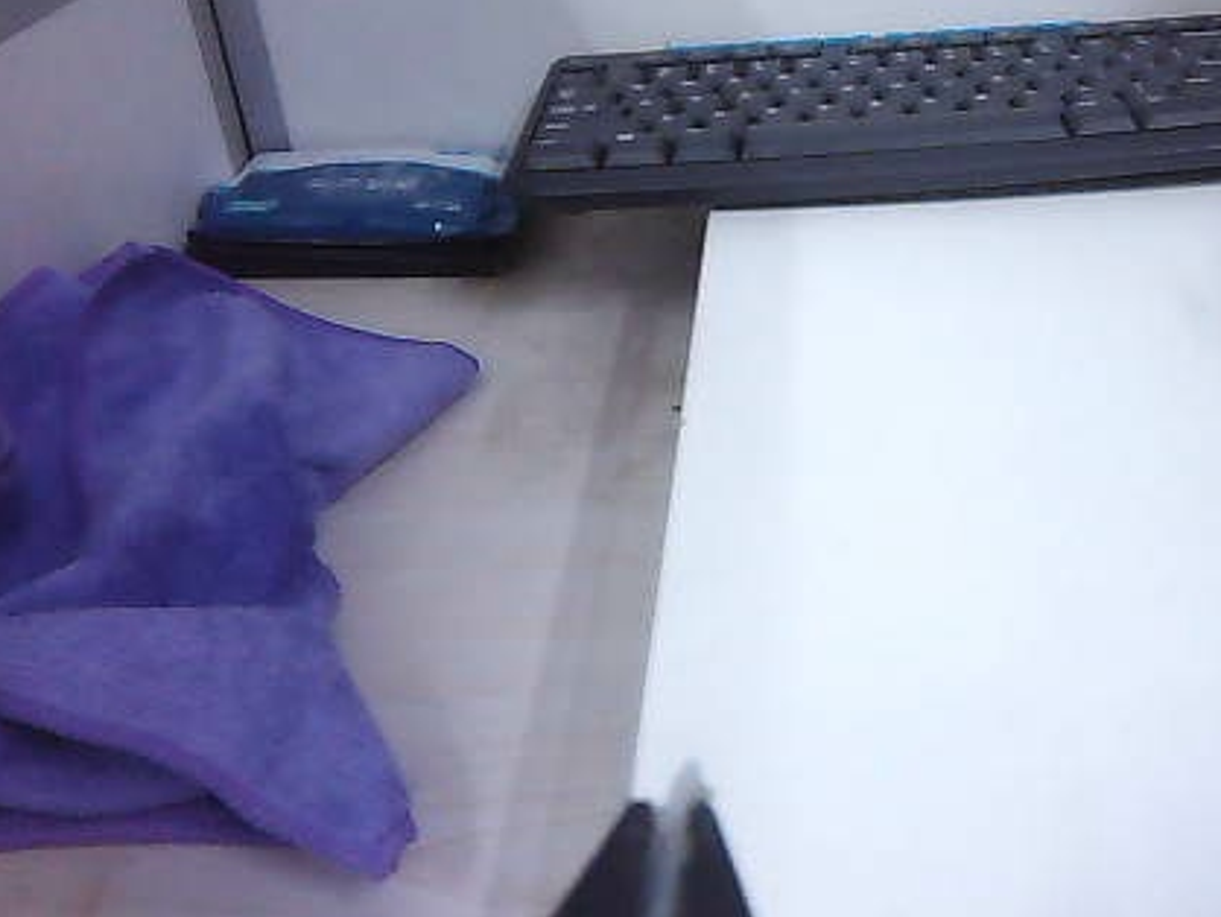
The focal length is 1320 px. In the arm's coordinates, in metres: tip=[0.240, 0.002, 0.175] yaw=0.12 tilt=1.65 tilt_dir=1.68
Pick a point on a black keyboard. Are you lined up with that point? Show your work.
Black keyboard: pixel (1073, 94)
Going straight down, the gripper lands: below the picture
Error right in the picture ≈ 0.103 m
Error up in the picture ≈ 0.403 m
Picture right, in the arm's axes = (cos(yaw), sin(yaw)) = (cos(0.12), sin(0.12)) = (0.993, 0.120)
Picture up, in the arm's axes = (-sin(yaw), cos(yaw)) = (-0.120, 0.993)
Move = error right × picture right + error up × picture up = 0.103 × (0.993, 0.120) + 0.403 × (-0.120, 0.993) = (0.054, 0.413) m
Goal = tip + move = (0.240, 0.002) + (0.054, 0.413) = (0.294, 0.415) m
Length of the move = √(0.054² + 0.413²) = 0.417 m
Lined up (within 0.02 m)? 0.417 ≥ 0.02, so no
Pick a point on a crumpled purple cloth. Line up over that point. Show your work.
Crumpled purple cloth: pixel (124, 547)
Going straight down, the gripper lands: below the picture
Error right in the picture ≈ -0.170 m
Error up in the picture ≈ 0.216 m
Picture right, in the arm's axes = (cos(yaw), sin(yaw)) = (cos(0.12), sin(0.12)) = (0.993, 0.120)
Picture up, in the arm's axes = (-sin(yaw), cos(yaw)) = (-0.120, 0.993)
Move = error right × picture right + error up × picture up = -0.170 × (0.993, 0.120) + 0.216 × (-0.120, 0.993) = (-0.195, 0.194) m
Goal = tip + move = (0.240, 0.002) + (-0.195, 0.194) = (0.045, 0.196) m
Length of the move = √((-0.195)² + 0.194²) = 0.275 m
Lined up already (within 0.02 m)? 0.275 ≥ 0.02, so no
